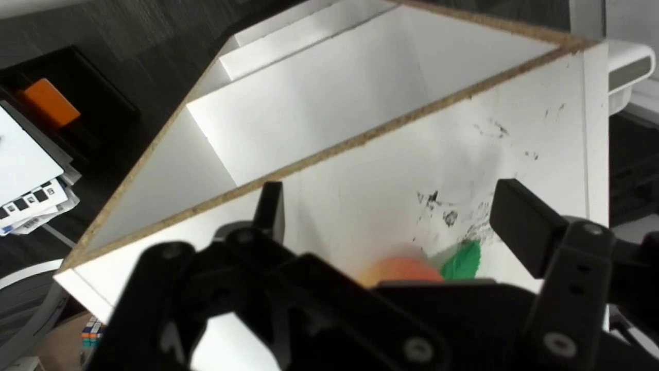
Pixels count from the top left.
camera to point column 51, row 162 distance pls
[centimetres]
around 84.0 cm
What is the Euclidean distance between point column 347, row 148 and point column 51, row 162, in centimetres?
around 88.7 cm
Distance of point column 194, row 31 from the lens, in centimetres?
around 117.8 cm
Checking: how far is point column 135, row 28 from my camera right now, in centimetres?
around 115.4 cm
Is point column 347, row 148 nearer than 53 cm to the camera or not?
yes
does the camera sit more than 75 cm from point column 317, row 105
no
